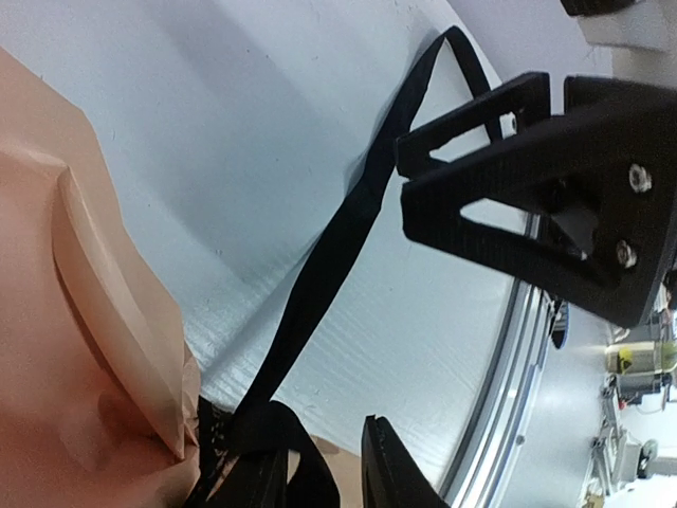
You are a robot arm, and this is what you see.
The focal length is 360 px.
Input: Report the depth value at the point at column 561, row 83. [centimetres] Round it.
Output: The distance from the camera to the point at column 561, row 83 is 43 centimetres.
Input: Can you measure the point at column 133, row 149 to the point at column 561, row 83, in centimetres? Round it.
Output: distance from the point at column 133, row 149 to the point at column 561, row 83 is roughly 56 centimetres
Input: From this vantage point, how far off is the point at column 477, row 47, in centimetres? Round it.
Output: From the lens, the point at column 477, row 47 is about 43 centimetres away.
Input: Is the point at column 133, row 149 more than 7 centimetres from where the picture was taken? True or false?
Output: true
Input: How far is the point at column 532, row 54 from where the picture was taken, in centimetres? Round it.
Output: The range from the camera to the point at column 532, row 54 is 42 centimetres.
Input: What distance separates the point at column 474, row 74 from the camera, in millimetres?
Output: From the viewpoint of this photo, the point at column 474, row 74 is 370 millimetres away.
